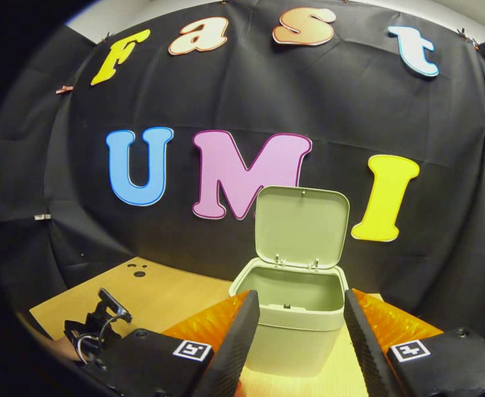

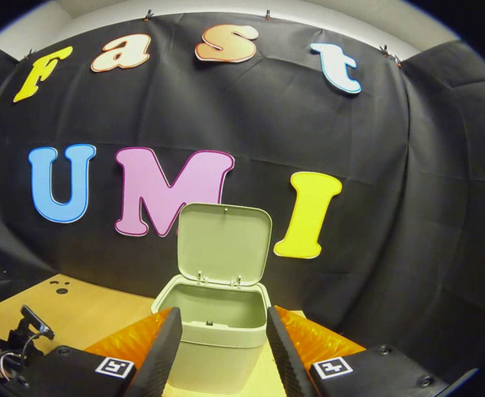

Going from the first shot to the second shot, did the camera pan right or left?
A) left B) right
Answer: B
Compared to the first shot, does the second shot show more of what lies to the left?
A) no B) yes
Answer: A
